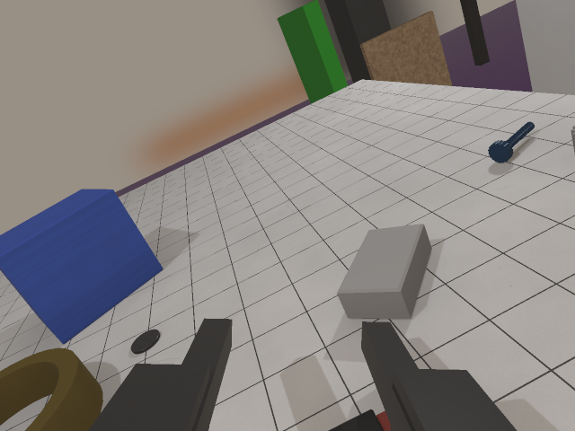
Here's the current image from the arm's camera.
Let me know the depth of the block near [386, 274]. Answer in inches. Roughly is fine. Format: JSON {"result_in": 8}
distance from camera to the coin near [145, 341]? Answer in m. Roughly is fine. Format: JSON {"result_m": 0.27}
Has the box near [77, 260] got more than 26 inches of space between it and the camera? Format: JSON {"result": false}
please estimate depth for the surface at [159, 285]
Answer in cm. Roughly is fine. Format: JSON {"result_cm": 33}
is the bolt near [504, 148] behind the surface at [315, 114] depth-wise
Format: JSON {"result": false}
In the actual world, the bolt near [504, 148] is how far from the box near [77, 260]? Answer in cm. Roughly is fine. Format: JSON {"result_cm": 30}
